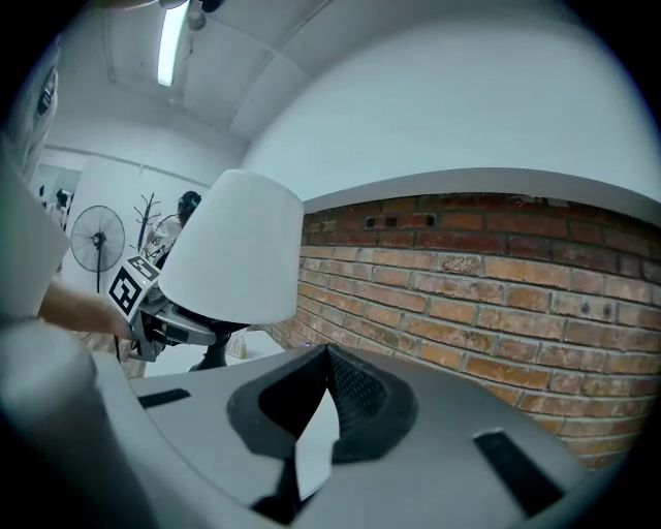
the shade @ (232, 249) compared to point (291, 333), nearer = the shade @ (232, 249)
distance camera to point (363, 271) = 51.1 cm
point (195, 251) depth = 13.5 cm
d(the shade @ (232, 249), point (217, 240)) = 2.0 cm
